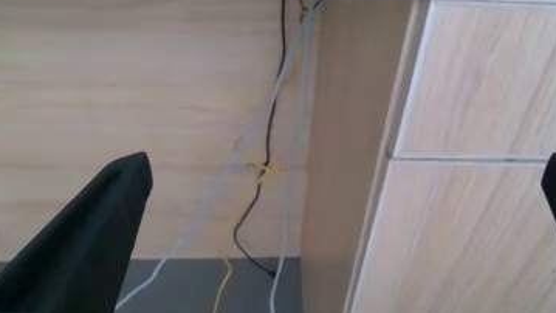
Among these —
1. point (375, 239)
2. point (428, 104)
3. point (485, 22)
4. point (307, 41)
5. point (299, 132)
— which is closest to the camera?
point (485, 22)

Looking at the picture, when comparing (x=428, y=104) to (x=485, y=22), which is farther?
(x=428, y=104)

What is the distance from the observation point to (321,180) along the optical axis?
73.9 centimetres

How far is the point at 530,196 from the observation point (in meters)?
0.41

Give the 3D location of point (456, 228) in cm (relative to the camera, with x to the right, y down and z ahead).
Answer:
(15.6, 6.4, 43.7)

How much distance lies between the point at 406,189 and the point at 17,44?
69.8 cm

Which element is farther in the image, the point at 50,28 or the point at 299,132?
the point at 299,132

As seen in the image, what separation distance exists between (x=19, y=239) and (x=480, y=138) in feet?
3.62

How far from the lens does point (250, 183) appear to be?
104.4 centimetres

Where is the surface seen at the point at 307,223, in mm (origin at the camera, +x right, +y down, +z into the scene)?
(57, 133, 979)

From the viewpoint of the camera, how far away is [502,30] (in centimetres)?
29.3

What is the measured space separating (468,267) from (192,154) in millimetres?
624

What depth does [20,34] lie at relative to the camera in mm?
826

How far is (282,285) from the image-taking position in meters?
1.15

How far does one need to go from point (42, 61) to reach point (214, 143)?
12.22 inches

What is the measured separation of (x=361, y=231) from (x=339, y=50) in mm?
224

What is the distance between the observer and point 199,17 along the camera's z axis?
2.627 ft

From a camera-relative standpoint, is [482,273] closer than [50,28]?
Yes

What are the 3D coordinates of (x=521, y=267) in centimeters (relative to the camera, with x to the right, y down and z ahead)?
(24.1, 11.0, 48.6)

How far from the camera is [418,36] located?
0.30 metres

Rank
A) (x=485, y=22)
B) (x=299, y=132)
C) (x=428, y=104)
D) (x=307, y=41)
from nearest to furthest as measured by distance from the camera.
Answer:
(x=485, y=22)
(x=428, y=104)
(x=307, y=41)
(x=299, y=132)

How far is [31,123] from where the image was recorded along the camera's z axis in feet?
3.10

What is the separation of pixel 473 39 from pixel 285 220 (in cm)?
85.4
